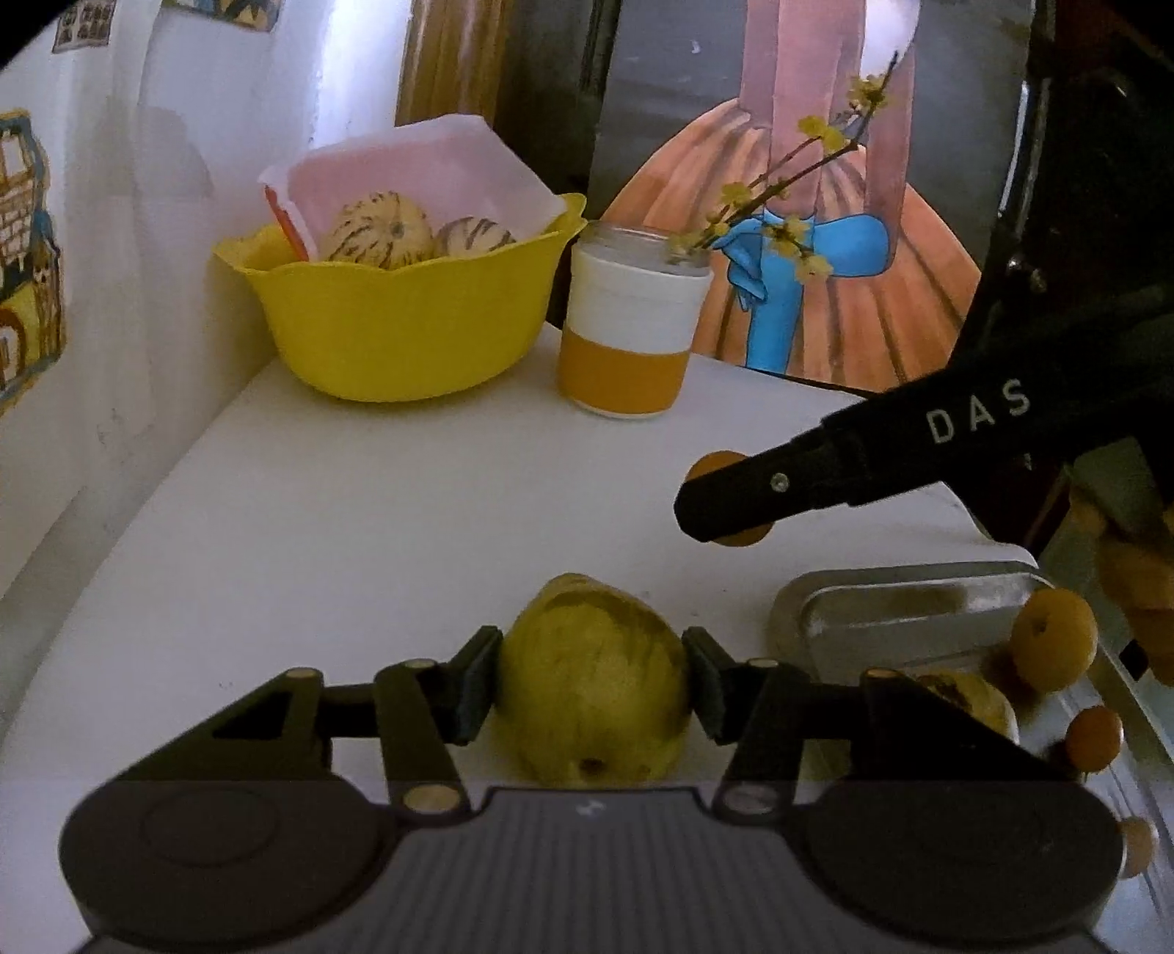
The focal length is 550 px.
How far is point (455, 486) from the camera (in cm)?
24.3
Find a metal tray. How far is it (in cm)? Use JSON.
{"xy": [837, 624], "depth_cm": 20.5}
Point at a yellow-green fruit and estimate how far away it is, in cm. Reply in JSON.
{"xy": [593, 674], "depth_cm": 11.7}
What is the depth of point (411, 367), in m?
0.257
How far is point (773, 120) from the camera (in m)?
0.496
